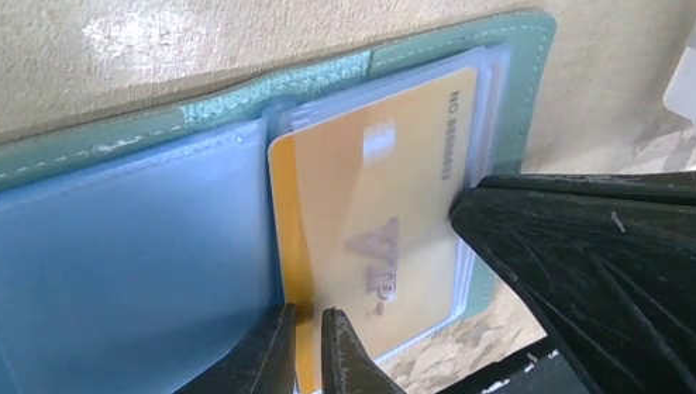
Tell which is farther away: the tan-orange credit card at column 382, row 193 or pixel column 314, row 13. Depth comparison of the tan-orange credit card at column 382, row 193 and pixel column 314, row 13: the farther is the tan-orange credit card at column 382, row 193.
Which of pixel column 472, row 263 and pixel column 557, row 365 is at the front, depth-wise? Comparing how far pixel column 472, row 263 and pixel column 557, row 365 are from the camera, the nearer is pixel column 472, row 263.
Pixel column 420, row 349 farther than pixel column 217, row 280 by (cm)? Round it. From the camera, pixel column 420, row 349 is more distant than pixel column 217, row 280 by 9 centimeters.
